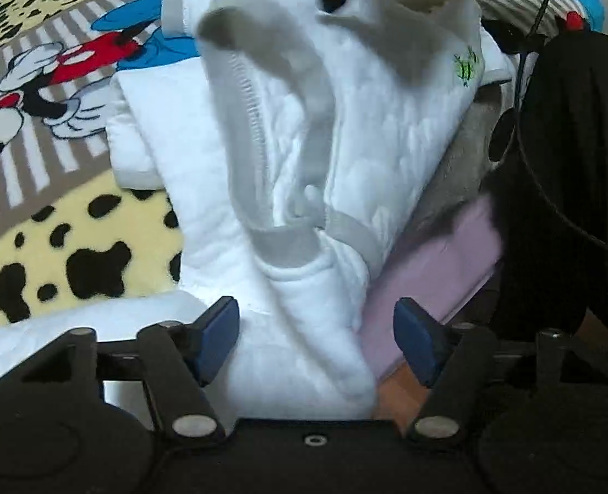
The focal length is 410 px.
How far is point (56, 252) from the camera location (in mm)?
203

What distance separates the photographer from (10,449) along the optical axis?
0.154 ft

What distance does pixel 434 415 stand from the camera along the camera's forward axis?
0.209 ft

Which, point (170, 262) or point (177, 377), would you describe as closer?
point (177, 377)

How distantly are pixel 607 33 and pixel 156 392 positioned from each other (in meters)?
0.661

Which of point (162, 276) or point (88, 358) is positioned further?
point (162, 276)

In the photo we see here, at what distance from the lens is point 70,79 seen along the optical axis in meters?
0.286

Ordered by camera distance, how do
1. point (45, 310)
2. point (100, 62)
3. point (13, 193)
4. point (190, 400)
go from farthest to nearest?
point (100, 62) → point (13, 193) → point (45, 310) → point (190, 400)

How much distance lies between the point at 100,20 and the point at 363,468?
44.8 cm

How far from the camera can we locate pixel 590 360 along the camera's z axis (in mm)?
72

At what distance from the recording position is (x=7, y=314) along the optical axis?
182mm

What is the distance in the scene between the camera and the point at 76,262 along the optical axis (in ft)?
0.655

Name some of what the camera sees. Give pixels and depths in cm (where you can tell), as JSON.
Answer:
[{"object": "bedspread", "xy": [39, 252], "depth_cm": 20.2}, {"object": "cartoon mouse", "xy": [18, 104], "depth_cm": 27.6}, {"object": "white garment", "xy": [292, 142]}]

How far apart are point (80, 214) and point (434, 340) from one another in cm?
20.7

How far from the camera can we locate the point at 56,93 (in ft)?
0.910

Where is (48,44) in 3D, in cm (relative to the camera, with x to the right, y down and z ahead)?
(-26.9, -20.2, 32.6)

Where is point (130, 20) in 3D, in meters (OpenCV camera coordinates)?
(-0.175, -0.219, 0.333)

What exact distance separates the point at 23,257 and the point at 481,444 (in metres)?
0.242
